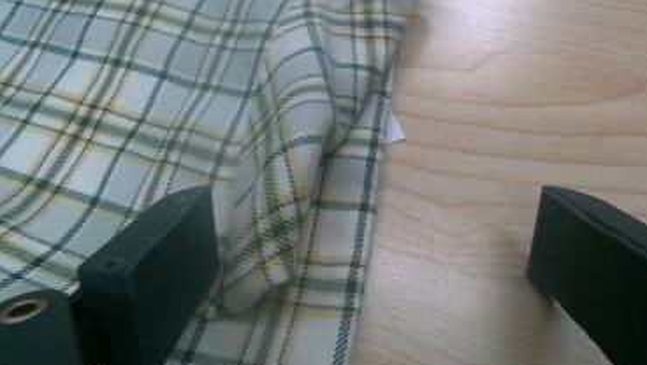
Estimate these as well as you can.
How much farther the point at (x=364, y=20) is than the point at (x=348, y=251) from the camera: 0.8 inches.
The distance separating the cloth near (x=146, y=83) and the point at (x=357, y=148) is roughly 2.8 inches.
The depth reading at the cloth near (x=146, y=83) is 4.9 inches.
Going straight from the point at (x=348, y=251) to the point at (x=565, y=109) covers 3.4 inches.
